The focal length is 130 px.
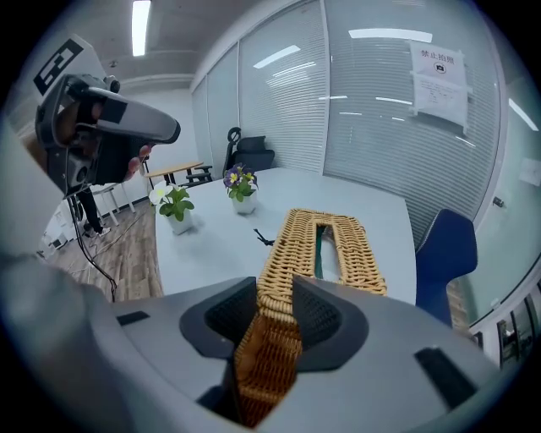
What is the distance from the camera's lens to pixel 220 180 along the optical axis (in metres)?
0.796

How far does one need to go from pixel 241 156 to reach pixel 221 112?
3.351ft

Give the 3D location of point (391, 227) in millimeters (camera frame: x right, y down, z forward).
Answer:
(390, 44, 330)

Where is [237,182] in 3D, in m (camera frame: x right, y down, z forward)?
(-0.100, -0.089, 0.337)

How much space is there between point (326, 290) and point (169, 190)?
0.355m

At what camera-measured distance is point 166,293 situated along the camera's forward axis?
0.175m

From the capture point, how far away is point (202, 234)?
32.6 centimetres

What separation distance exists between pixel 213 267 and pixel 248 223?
0.541ft

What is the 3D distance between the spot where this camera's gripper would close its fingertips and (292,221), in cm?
11.5

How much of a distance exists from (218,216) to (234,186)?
13.5 centimetres

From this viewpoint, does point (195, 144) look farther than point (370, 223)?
Yes

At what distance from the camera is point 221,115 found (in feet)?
5.084

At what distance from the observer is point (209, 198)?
0.545 m

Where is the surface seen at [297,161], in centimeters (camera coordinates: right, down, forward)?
(20.5, -44.2, 101.5)

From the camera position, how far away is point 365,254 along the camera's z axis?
139 mm

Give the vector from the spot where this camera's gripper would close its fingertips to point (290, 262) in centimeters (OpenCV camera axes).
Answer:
(2.6, 0.0, 2.9)

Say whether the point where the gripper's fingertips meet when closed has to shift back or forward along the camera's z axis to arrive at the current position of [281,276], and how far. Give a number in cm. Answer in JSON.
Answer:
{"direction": "forward", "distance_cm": 2.4}

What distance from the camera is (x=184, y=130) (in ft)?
8.044

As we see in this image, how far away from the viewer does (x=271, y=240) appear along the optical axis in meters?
0.308

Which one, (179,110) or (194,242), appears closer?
(194,242)

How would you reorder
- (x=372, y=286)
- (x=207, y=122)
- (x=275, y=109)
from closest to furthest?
1. (x=372, y=286)
2. (x=275, y=109)
3. (x=207, y=122)

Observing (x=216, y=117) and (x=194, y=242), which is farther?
(x=216, y=117)

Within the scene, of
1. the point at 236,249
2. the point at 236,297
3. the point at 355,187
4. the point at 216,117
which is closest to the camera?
the point at 236,297

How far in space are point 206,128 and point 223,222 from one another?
8.578ft

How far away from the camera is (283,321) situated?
9.7cm

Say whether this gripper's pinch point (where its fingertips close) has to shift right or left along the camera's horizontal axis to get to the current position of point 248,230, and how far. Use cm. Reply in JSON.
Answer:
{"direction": "left", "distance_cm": 6.0}

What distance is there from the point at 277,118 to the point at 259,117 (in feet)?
0.826
